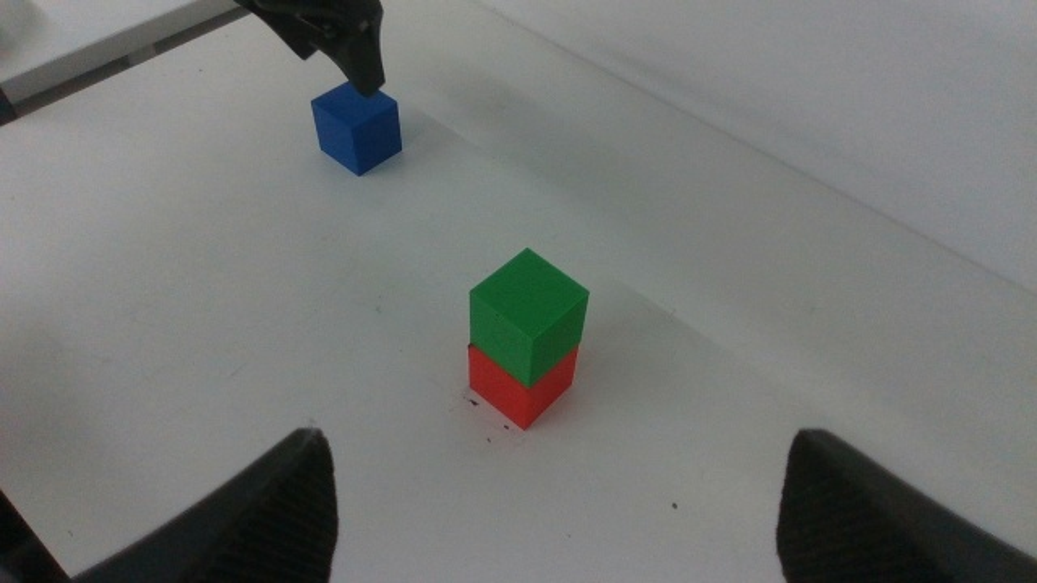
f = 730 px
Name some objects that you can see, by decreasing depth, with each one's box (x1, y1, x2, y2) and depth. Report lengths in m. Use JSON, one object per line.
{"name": "red cube", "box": [468, 345, 578, 429], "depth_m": 0.461}
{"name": "green cube", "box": [470, 249, 588, 387], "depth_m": 0.406}

